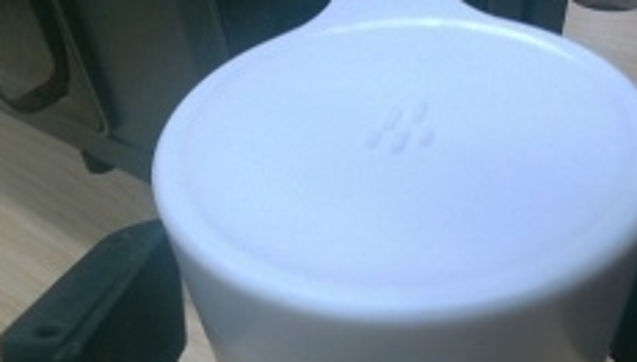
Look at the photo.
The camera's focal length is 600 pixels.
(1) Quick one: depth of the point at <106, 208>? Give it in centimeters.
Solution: 26.2
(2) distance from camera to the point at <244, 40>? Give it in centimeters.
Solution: 17.5
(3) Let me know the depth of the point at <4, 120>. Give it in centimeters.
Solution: 33.4
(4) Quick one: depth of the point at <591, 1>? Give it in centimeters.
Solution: 35.7
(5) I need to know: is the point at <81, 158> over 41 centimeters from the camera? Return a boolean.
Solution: False
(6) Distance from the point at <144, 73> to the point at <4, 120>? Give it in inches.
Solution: 6.8
